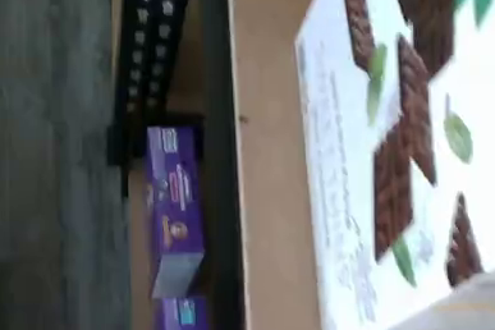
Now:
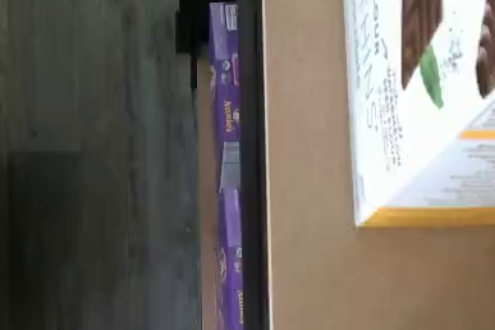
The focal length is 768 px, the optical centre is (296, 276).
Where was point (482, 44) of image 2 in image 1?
[451, 251]
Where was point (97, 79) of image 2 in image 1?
[28, 190]
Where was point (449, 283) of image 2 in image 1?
out of view
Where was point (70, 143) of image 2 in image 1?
[0, 252]
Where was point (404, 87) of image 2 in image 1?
[378, 262]
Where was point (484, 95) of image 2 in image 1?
[453, 286]
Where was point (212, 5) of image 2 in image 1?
[150, 129]
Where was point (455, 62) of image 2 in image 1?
[427, 257]
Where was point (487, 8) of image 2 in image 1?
[455, 228]
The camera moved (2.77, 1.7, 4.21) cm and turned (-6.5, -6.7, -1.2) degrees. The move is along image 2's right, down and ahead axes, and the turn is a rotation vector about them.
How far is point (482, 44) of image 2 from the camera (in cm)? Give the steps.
Same point in image 1: (451, 251)
Lens distortion: small
Without the rotation = (451, 251) rotated by (6.5, 6.7, 1.2) degrees = (551, 165)
Disparity in y = 165 - 44 = 121 px
Pixels from centre = 165 - 276 = -111 px
Depth = (focal length × move down - pixels from centre × move ahead) / disparity = (768 × 1.7 - (-111) × 4.21) / 121 = (1305.6 - (-467.31)) / 121 = 1772.91 / 121 = 14.7 cm
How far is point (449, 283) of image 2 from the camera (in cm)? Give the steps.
Same point in image 1: out of view, so can't triangulate
Depth by eye ≈ 26.4 cm
